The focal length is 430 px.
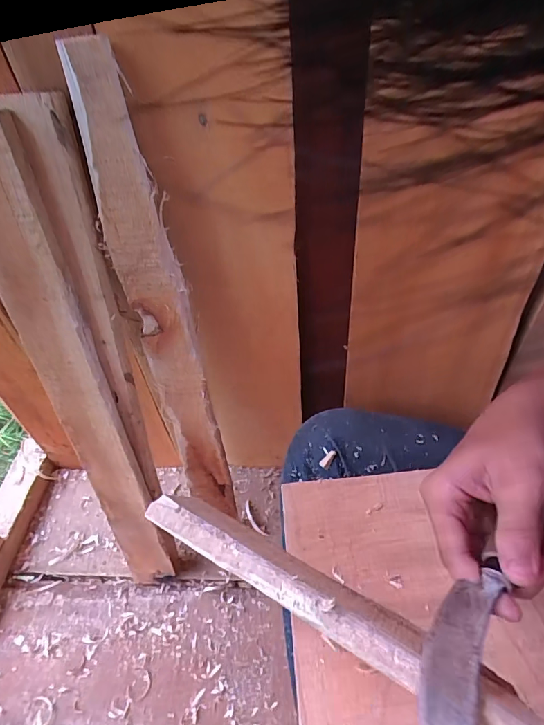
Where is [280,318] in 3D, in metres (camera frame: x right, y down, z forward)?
(0.009, -0.044, 0.433)

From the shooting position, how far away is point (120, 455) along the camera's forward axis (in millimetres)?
423

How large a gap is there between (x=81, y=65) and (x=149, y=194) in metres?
0.082

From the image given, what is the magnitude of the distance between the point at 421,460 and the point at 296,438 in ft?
0.415

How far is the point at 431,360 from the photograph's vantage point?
18.40 inches

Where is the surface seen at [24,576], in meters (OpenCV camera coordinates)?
(-0.317, 0.274, 0.553)

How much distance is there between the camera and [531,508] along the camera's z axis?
0.238m

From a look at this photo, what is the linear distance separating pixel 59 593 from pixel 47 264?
433 mm

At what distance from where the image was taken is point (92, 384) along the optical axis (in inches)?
15.04

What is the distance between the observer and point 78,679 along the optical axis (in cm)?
47.7

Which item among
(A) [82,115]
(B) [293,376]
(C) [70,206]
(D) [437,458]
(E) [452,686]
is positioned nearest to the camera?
(E) [452,686]

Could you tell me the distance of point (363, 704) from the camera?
26.7 centimetres

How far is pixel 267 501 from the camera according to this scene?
0.600 metres

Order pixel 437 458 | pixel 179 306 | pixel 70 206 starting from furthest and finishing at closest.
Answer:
pixel 437 458, pixel 179 306, pixel 70 206

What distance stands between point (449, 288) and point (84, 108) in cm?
33.2

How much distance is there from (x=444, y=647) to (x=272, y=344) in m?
0.305

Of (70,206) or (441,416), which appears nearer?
(70,206)

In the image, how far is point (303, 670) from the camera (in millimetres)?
281

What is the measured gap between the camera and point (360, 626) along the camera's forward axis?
216 millimetres

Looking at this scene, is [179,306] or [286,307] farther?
[286,307]

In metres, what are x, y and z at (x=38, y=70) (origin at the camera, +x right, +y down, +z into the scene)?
(-0.153, -0.191, 0.282)

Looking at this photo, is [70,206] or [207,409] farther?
[207,409]
